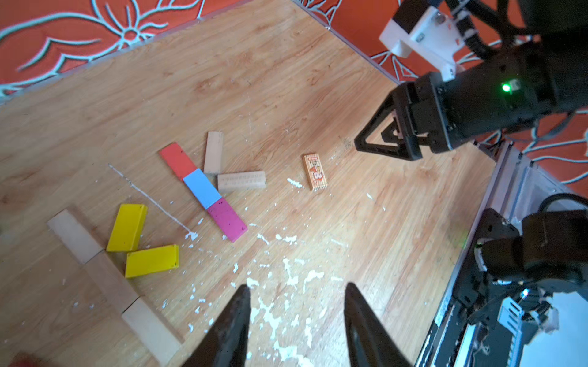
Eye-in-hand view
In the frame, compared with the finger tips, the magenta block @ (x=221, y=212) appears higher.
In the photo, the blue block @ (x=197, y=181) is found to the left of the gripper.
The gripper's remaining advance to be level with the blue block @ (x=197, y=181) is 22.0 cm.
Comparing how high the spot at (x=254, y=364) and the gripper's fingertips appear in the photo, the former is lower.
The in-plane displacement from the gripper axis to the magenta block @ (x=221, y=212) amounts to 11.3 cm left and 9.4 cm down.
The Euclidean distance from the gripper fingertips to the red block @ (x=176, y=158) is 31.3 cm.
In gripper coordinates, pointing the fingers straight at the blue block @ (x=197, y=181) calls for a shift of 15.6 cm left and 6.2 cm down.
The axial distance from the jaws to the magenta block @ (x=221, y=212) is 18.9 cm.
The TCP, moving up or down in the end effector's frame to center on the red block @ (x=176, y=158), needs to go 3.5 cm down.
